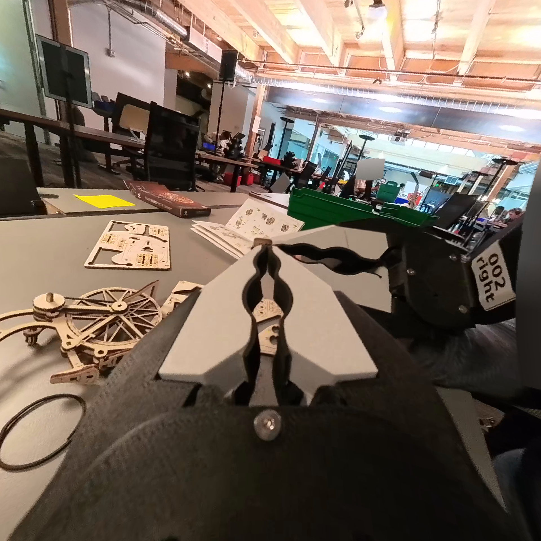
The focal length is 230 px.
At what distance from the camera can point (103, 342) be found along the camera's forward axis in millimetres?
167

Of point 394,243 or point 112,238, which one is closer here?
point 394,243

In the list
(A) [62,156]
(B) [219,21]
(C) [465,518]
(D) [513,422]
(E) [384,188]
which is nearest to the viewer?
(C) [465,518]

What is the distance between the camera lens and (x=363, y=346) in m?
0.07

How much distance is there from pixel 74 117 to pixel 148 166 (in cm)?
325.6

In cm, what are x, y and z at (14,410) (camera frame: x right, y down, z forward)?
(-14.6, 8.0, 12.9)

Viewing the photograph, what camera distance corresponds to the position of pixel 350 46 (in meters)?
4.92

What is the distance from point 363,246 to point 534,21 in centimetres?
592.0

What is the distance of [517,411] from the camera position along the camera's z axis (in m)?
0.28

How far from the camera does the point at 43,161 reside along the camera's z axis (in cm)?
334.7

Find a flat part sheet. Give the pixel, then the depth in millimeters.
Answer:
[128, 248], 319 millimeters

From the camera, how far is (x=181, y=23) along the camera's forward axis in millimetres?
4976

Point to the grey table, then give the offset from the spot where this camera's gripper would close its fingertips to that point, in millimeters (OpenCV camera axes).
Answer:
[58,243], offset (-274, -20, 141)

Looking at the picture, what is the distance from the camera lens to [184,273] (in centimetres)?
30.2

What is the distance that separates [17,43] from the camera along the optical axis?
12.957 feet

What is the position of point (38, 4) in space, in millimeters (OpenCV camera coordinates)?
(-3873, -4441, 3783)

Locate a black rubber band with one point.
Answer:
(38, 430)

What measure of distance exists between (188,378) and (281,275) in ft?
0.19

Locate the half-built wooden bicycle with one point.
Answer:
(88, 322)

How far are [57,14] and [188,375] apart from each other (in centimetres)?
557.7
